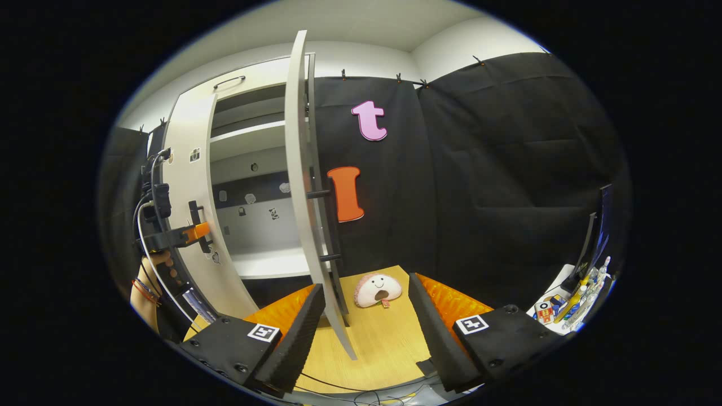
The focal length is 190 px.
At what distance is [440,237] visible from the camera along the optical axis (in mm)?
1335

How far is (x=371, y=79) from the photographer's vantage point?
3.409ft

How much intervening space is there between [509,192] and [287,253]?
46.81 inches

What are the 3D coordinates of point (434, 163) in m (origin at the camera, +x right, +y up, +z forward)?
(0.551, 0.376, 1.259)

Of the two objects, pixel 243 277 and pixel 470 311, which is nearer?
pixel 470 311

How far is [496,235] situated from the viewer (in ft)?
2.855

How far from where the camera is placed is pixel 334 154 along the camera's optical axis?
3.382ft

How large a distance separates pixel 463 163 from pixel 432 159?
286mm

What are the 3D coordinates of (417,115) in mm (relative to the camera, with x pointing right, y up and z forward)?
(442, 830, 1215)

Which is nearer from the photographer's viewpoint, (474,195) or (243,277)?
(243,277)

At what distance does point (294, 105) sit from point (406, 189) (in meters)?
1.121

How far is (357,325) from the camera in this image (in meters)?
0.601

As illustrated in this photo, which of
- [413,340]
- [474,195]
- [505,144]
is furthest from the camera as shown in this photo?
[474,195]

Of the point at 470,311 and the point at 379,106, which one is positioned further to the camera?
the point at 379,106

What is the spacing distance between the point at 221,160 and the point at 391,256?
1274 mm

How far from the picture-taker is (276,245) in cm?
83.0

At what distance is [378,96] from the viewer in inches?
42.46

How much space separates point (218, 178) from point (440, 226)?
5.009ft

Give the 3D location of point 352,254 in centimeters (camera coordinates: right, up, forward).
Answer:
(-5.8, -33.6, 111.1)

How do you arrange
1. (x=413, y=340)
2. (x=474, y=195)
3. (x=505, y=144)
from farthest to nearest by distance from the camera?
(x=474, y=195), (x=505, y=144), (x=413, y=340)

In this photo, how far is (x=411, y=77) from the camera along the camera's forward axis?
1159mm

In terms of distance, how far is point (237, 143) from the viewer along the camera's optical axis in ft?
1.711

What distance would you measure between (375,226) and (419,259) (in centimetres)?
55.7
